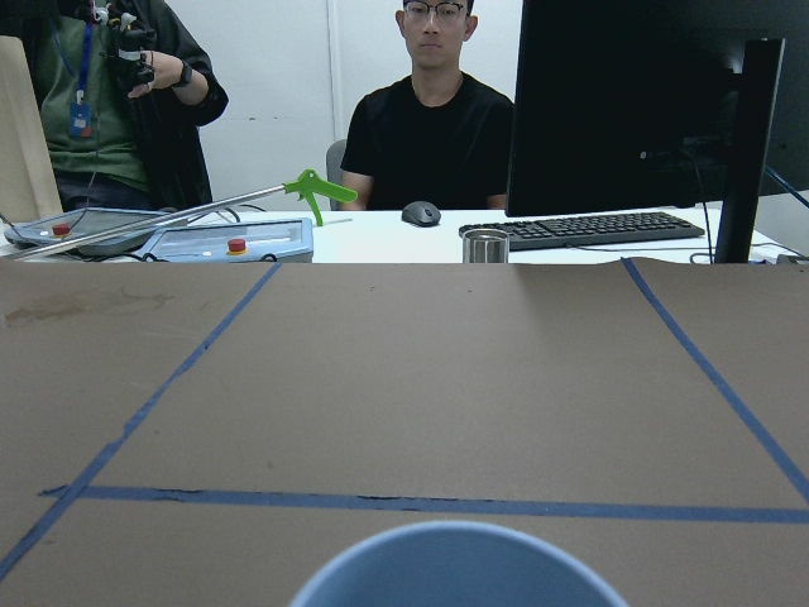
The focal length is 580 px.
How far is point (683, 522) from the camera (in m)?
0.294
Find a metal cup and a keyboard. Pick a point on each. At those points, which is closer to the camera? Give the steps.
Metal cup: at (484, 244), depth ≈ 70.4 cm
Keyboard: at (583, 228), depth ≈ 112.7 cm
Compare the depths: 70.4 < 112.7
Closer to the camera: metal cup
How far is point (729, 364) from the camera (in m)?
0.445
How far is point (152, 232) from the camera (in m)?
1.115
